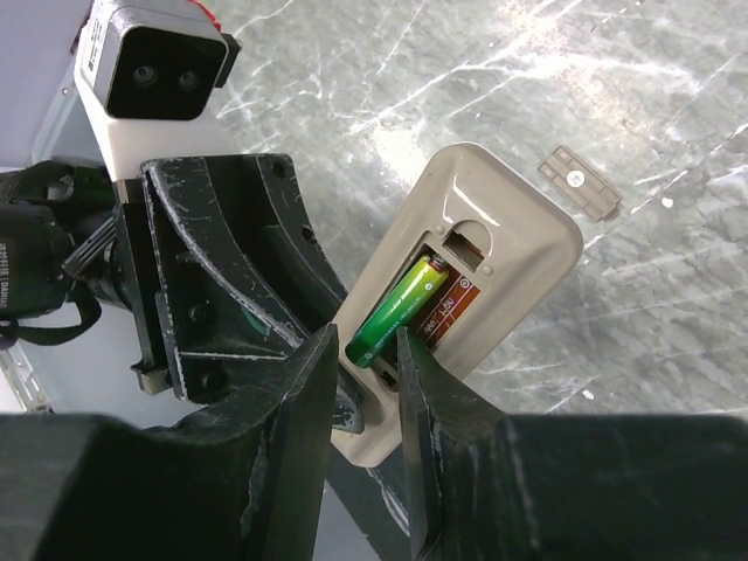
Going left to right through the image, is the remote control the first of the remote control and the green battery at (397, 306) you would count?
no
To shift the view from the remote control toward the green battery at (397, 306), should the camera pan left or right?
left
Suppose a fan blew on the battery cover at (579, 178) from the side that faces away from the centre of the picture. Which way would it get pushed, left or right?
left
